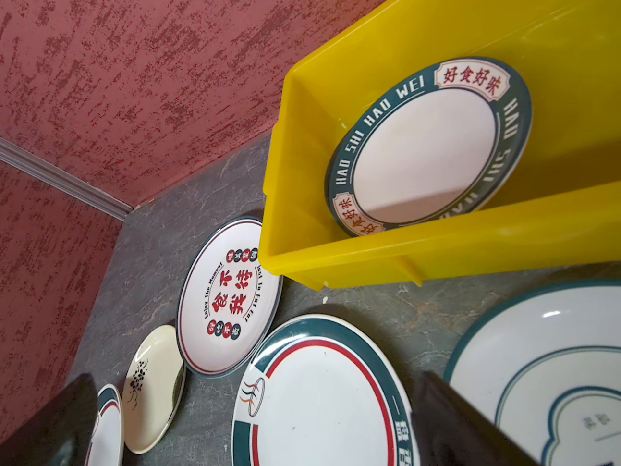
Q1. Is the spot at (448,72) nearer the camera than the spot at (3,138), or is it the reverse?
Options: the spot at (3,138) | the spot at (448,72)
A1. the spot at (448,72)

Q2. Along the viewing direction, how far away is the spot at (221,312)?
Options: 23.9 inches | 33.8 inches | 11.9 inches | 16.9 inches
A2. 16.9 inches

Q3. Checking: how far is the spot at (117,397) from my camera right now?
Options: 9.1 inches | 18.3 inches | 4.5 inches | 2.2 inches
A3. 18.3 inches

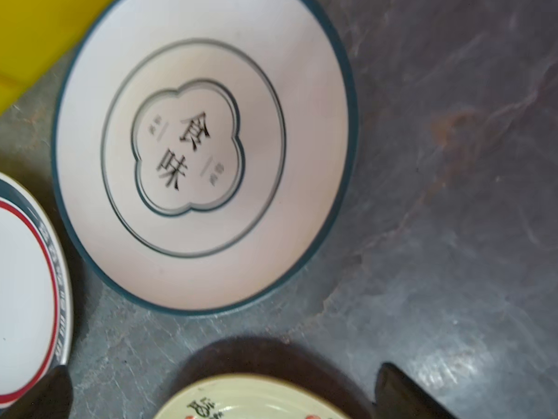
Q4. Along the viewing direction, how far away is the spot at (185,111)?
Options: 11.7 inches | 6.9 inches
A4. 6.9 inches

Q5. Checking: how far is the spot at (162,0) from my camera right now?
Options: 1.4 inches | 6.6 inches | 3.1 inches | 0.7 inches
A5. 6.6 inches

